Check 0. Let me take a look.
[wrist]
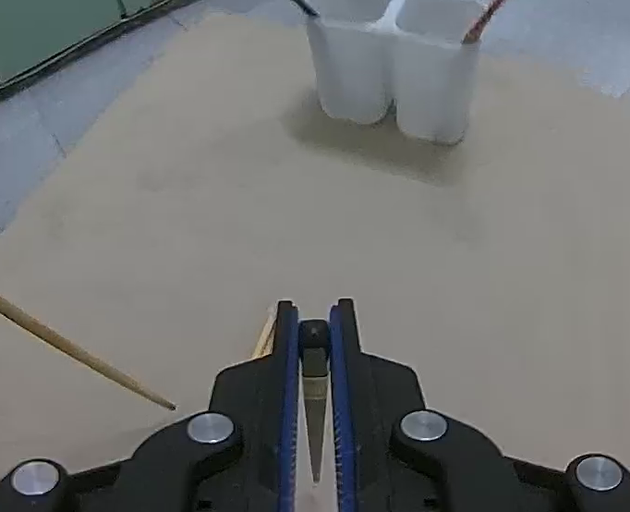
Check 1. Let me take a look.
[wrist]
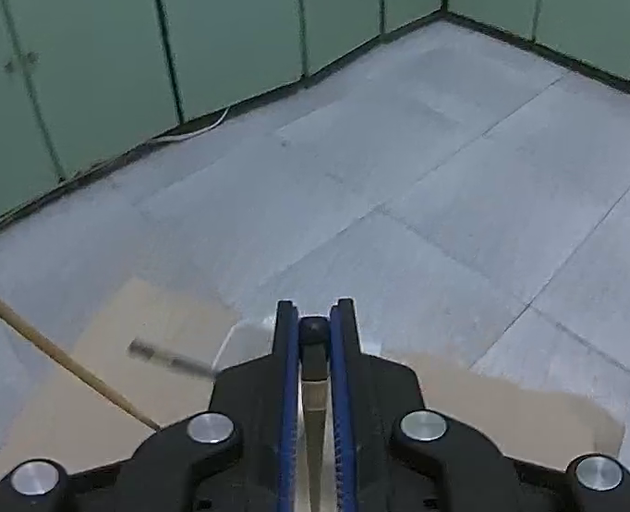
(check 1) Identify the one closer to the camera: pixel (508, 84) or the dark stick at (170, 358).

Looks like the dark stick at (170, 358).

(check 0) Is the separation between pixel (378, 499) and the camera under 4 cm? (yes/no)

No

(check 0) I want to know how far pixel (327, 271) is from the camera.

I'd estimate 43.8 cm.

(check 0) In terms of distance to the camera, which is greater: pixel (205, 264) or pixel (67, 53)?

pixel (67, 53)

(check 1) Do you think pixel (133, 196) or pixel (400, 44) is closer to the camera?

Pixel (133, 196) is closest.

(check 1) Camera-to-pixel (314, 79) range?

Looks like 204.4 cm.

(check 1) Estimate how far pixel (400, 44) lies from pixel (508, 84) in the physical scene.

51.0 cm

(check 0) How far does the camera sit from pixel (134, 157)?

Roughly 52.8 cm.

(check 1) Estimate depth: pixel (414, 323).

Pixel (414, 323) sits about 127.0 cm away.

